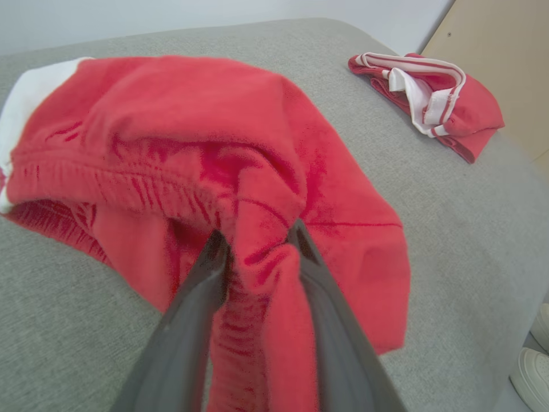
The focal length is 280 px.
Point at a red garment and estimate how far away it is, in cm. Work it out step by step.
Pixel: (450, 105)
Edges: (411, 114), (448, 63)
Size in the image = √((448 − 411)² + (114 − 63)²) = 63 px
True size ≈ 6.4 cm
Depth = focal length × true size ÷ size in the image = 280 × 6.4 ÷ 63 = 28.4 cm
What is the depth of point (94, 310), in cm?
13.5
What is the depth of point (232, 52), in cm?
31.7
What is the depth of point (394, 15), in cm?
79.2
